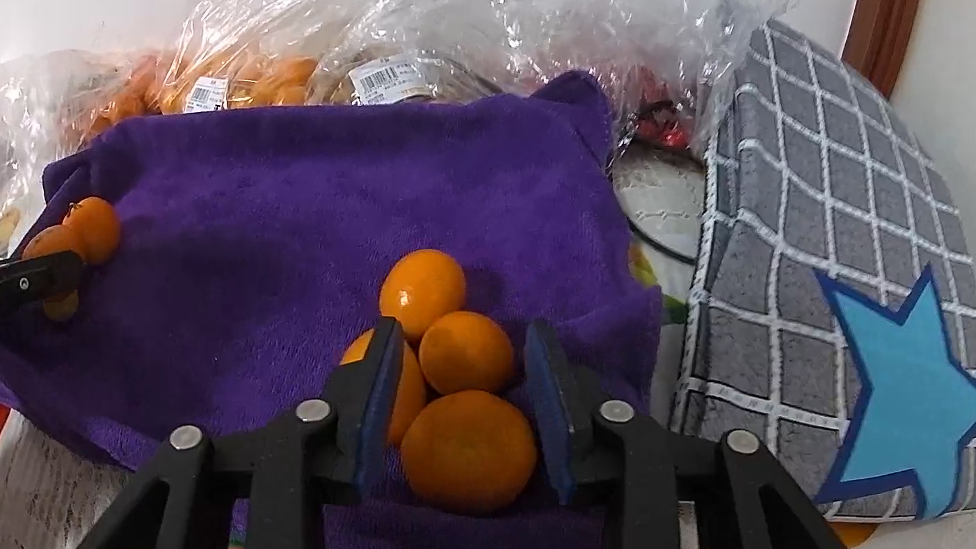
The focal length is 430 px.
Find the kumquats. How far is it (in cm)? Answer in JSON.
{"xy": [456, 374], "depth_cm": 13.1}
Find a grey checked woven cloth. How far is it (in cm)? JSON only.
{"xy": [824, 193], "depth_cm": 17.7}
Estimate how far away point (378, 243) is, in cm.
20.6
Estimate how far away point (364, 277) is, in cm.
19.0
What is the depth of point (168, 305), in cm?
17.5
